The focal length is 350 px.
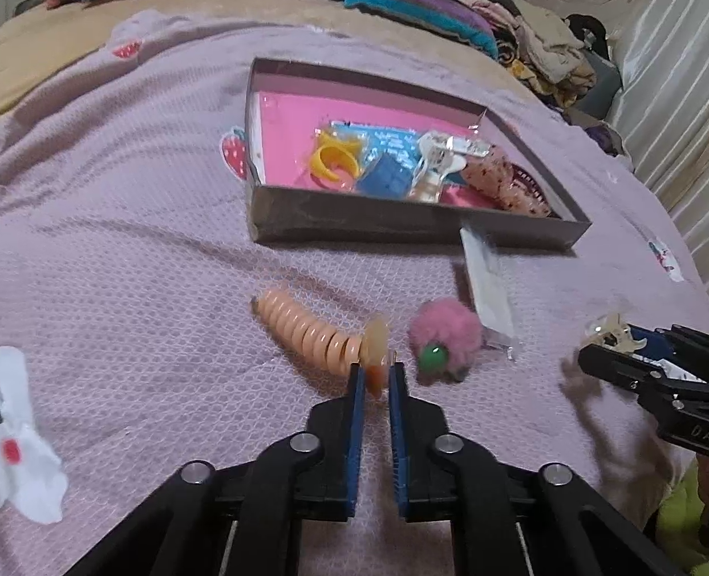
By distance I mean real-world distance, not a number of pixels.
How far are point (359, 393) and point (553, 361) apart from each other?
16.4 centimetres

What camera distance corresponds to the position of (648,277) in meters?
0.339

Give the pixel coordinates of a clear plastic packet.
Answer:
[490, 288]

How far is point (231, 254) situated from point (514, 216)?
0.190 metres

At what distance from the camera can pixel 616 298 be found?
0.277 metres

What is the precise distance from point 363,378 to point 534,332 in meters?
0.152

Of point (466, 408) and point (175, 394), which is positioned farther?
point (466, 408)

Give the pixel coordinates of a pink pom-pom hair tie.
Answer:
(444, 338)

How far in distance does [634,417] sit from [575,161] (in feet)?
1.519

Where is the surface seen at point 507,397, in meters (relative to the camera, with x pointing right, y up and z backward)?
(0.085, -0.061, -0.176)

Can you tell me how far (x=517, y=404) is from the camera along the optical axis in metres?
0.175

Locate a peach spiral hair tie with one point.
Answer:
(312, 332)

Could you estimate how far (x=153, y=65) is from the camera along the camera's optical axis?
29.2 cm

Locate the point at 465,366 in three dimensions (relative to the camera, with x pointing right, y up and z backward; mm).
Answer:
(61, -43, -182)

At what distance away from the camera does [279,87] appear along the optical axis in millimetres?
318

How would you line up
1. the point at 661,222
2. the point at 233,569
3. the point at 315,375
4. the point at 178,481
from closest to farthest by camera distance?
the point at 233,569 < the point at 178,481 < the point at 315,375 < the point at 661,222

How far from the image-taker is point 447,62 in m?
0.695

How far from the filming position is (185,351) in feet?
0.466

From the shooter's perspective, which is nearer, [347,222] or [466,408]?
[466,408]

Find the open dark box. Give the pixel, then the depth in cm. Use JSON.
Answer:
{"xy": [404, 223], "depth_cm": 21.1}

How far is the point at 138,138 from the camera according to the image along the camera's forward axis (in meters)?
0.215
